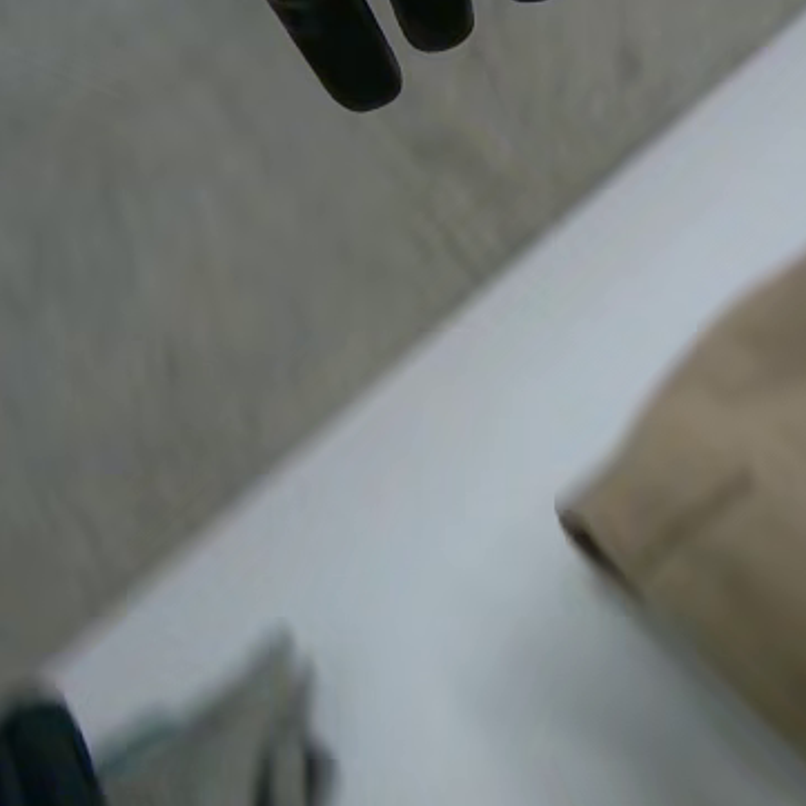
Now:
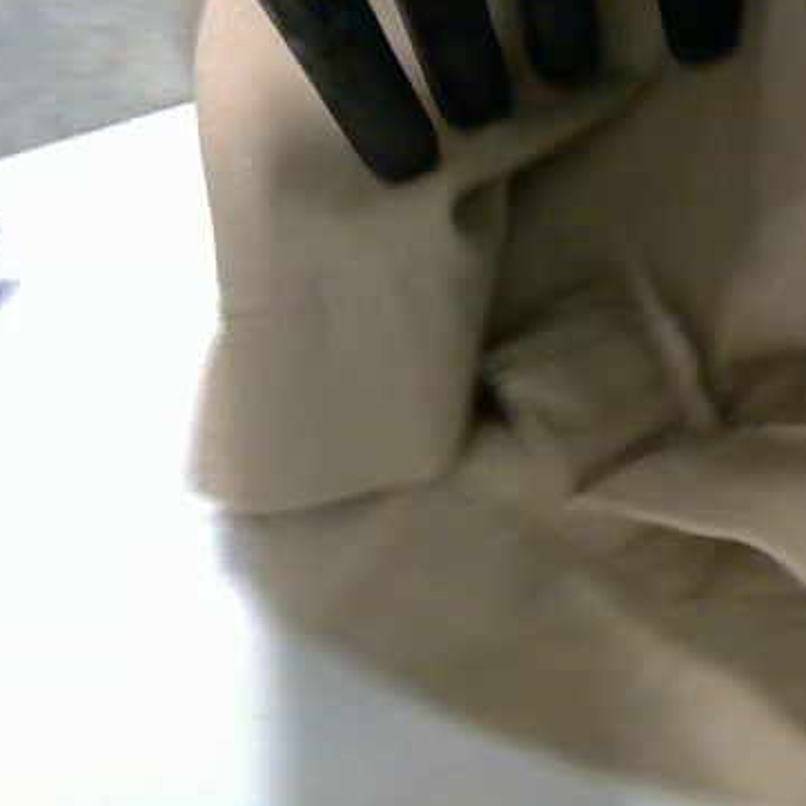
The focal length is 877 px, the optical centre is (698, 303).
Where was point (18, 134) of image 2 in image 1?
[199, 517]
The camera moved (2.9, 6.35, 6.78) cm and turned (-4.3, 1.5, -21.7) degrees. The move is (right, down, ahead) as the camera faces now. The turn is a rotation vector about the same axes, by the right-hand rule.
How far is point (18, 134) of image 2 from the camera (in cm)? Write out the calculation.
Match in image 1: (199, 517)
Lens distortion: too large to triangulate
Estimated depth ≈ 51.4 cm
